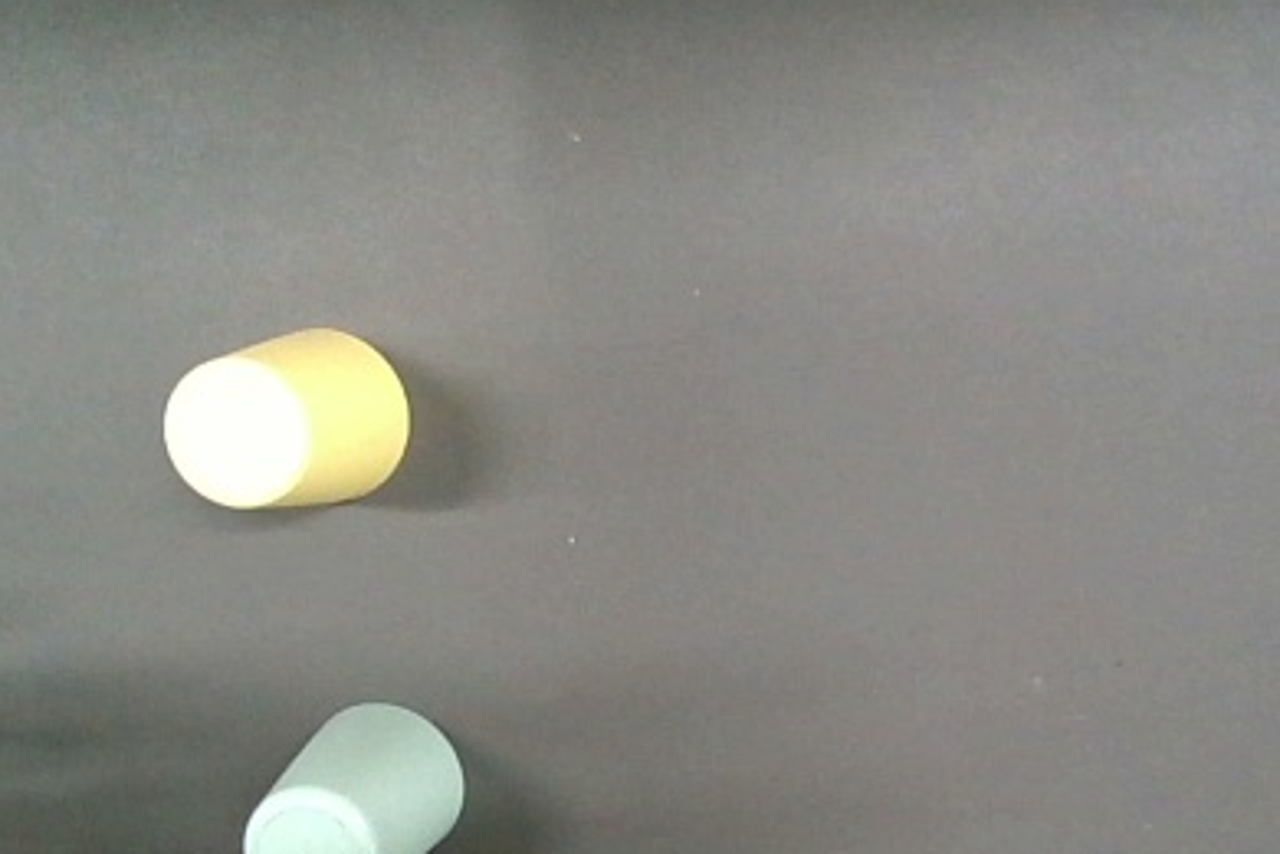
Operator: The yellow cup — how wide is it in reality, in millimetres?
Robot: 66
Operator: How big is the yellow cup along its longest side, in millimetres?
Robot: 100
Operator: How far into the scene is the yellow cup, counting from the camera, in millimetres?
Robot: 476
